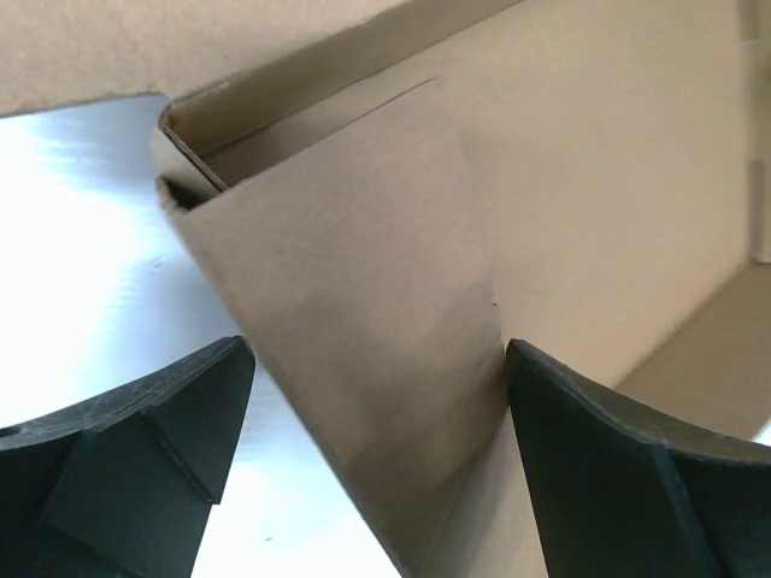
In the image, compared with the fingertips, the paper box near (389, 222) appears higher.
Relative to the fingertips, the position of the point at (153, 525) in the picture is lower.
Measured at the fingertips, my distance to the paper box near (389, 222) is 5 cm.
